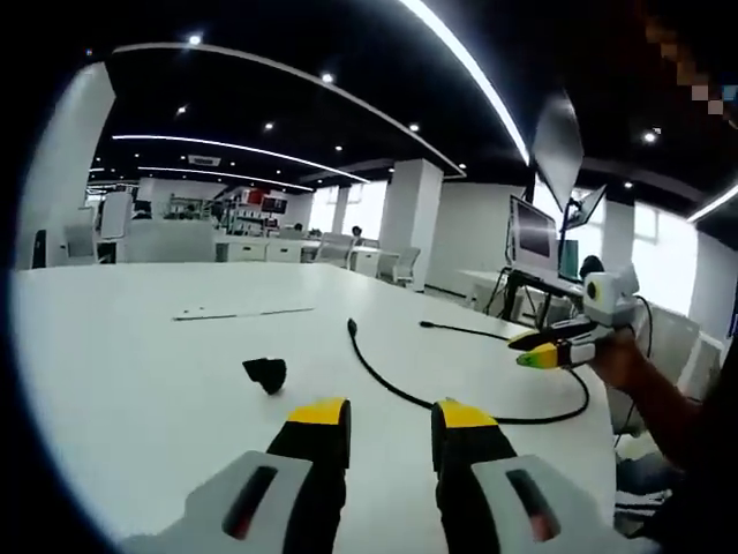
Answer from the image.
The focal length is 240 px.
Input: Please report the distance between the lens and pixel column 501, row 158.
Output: 356 cm
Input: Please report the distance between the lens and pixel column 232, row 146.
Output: 354 cm
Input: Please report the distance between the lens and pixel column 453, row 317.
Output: 61 cm
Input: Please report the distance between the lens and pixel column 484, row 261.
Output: 464 cm
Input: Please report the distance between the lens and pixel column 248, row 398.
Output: 20 cm
